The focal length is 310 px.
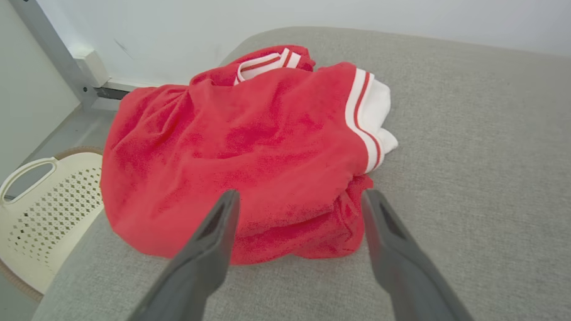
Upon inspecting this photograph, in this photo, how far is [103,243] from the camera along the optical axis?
218mm

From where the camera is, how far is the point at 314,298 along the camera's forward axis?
0.568ft

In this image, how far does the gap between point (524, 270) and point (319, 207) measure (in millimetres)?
137

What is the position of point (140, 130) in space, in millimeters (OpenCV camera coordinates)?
(-109, -23, 232)

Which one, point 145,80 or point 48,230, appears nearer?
point 48,230

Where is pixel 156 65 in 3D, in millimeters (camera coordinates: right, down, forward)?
(-309, -227, 754)

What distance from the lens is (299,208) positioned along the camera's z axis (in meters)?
0.149

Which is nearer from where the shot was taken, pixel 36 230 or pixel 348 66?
pixel 348 66

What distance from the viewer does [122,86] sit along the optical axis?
826mm

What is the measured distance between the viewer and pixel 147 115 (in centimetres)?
24.8

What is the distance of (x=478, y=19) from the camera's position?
1.564 ft

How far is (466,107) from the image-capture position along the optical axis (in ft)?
0.890

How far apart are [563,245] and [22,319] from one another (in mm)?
791

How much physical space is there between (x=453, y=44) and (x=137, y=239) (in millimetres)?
397

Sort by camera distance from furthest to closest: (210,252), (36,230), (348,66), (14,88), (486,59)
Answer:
(14,88) → (36,230) → (486,59) → (348,66) → (210,252)

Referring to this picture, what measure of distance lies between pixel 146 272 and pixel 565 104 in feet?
1.248

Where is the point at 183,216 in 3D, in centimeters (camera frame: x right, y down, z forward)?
(-5.7, 3.2, 17.1)

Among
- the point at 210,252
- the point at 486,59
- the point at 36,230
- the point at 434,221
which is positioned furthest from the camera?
the point at 36,230

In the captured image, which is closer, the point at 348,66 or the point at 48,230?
the point at 348,66

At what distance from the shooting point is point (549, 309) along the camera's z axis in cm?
15.3

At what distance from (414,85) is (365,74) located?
8.0 cm

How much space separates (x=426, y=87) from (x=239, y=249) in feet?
0.800

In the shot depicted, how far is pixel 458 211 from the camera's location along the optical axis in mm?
198
